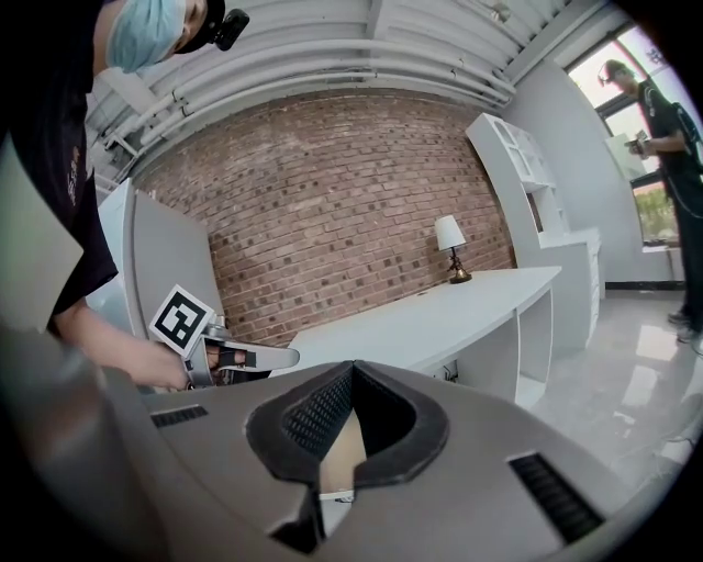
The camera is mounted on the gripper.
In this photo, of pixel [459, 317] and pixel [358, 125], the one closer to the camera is pixel [459, 317].
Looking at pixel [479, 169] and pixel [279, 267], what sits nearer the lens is pixel [279, 267].
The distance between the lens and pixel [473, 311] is 49 centimeters.
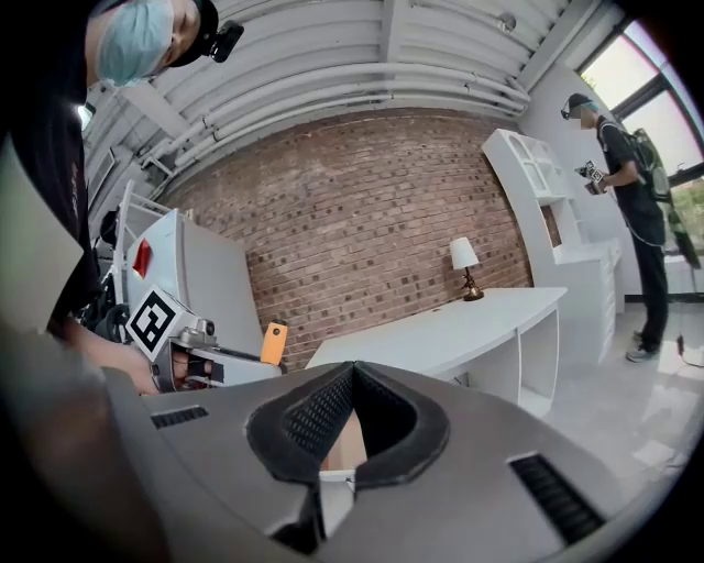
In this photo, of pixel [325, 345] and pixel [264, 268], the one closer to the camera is pixel [325, 345].
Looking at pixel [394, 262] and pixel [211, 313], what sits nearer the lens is pixel [211, 313].
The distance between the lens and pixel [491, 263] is 110 centimeters.
